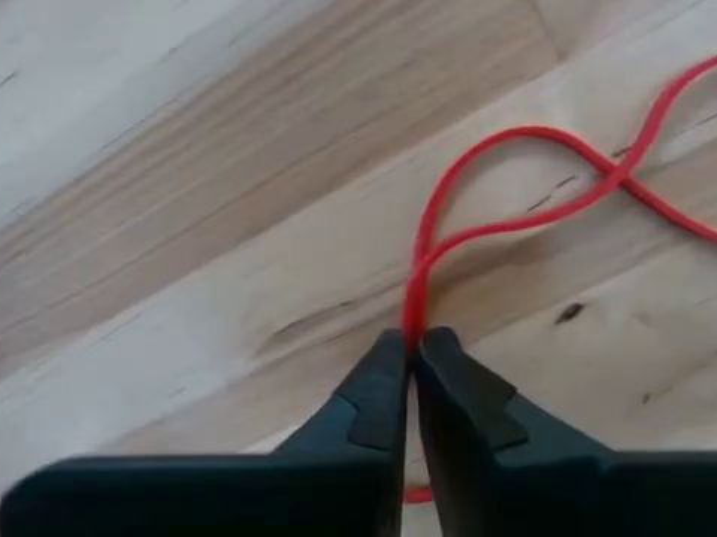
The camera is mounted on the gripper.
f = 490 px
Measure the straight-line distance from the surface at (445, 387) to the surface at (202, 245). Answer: roughly 2.6 in
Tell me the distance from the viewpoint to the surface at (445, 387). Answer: roughly 3.0 in
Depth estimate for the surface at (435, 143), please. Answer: roughly 3.9 in
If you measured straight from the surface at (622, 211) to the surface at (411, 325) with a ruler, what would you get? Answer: roughly 1.9 in
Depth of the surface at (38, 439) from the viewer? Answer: roughly 5.1 in
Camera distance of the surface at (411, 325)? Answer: roughly 4.2 in
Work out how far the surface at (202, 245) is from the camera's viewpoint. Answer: roughly 4.4 in
